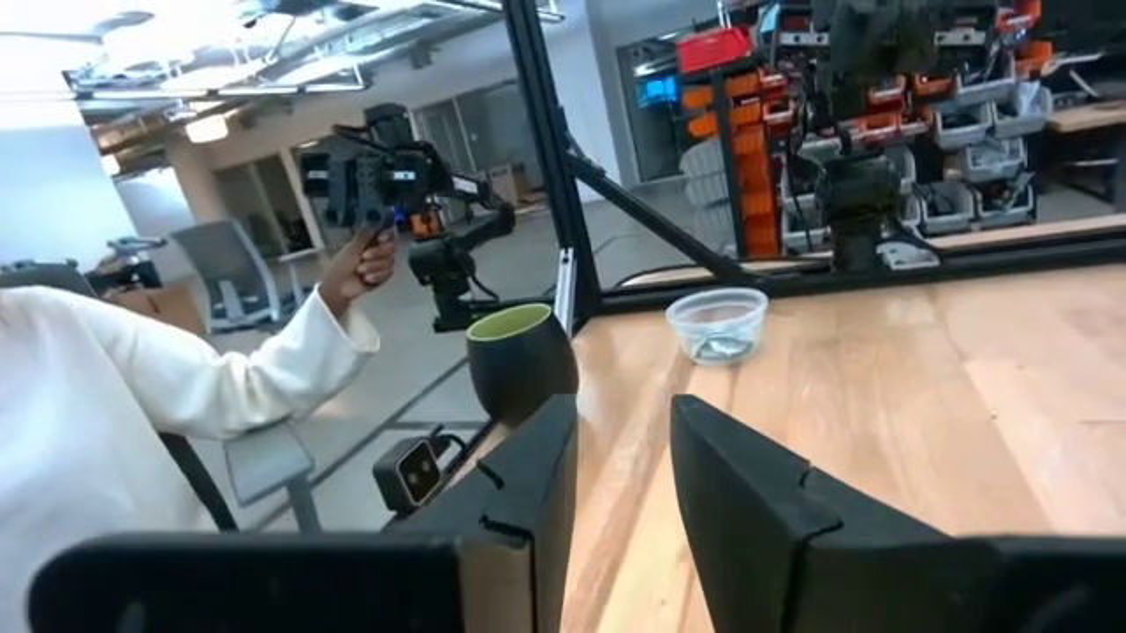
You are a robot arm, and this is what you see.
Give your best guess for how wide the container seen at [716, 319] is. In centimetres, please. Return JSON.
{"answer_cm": 8.9}
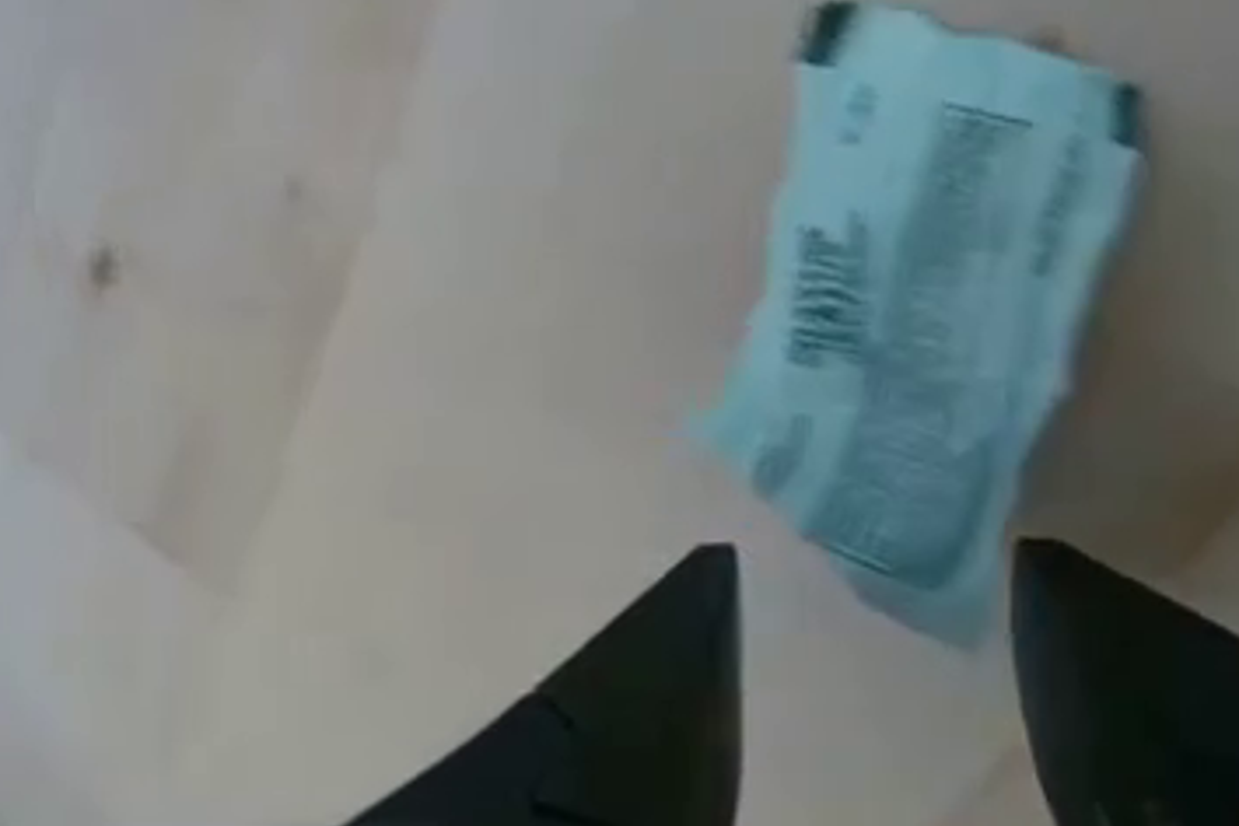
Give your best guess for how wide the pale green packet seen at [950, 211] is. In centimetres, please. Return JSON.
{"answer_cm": 2.9}
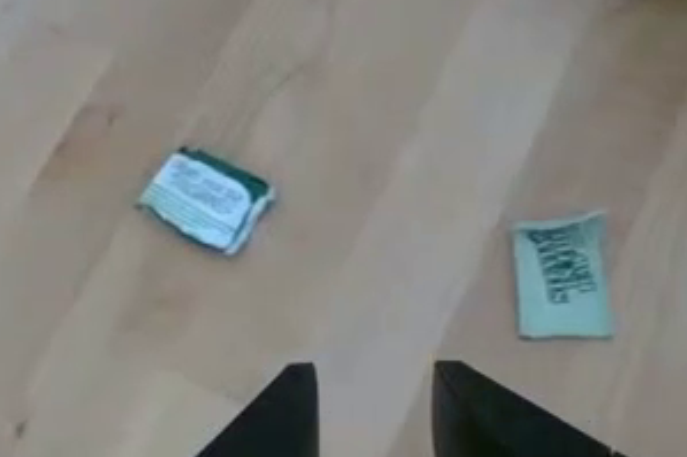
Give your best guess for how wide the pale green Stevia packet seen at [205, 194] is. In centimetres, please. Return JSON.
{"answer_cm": 4.7}
